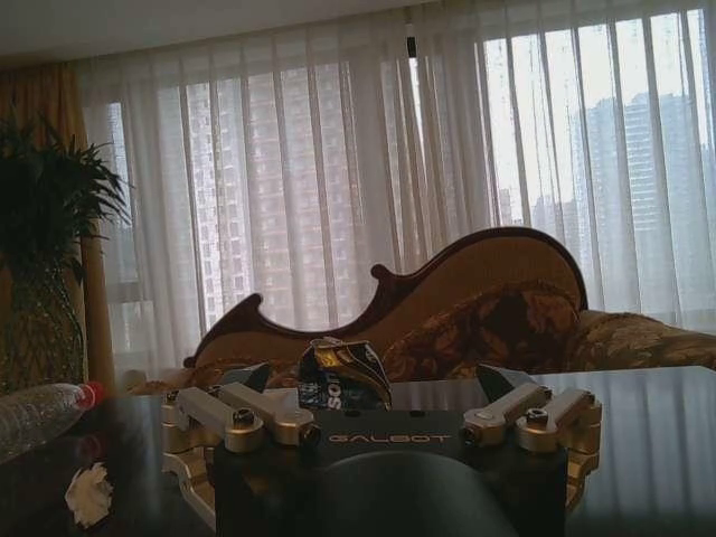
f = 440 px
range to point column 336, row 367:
0.34 metres
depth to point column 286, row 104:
2.49 metres
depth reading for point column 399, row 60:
2.43 metres
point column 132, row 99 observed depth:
2.60 metres
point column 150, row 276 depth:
2.59 metres
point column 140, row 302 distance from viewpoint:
2.60 metres
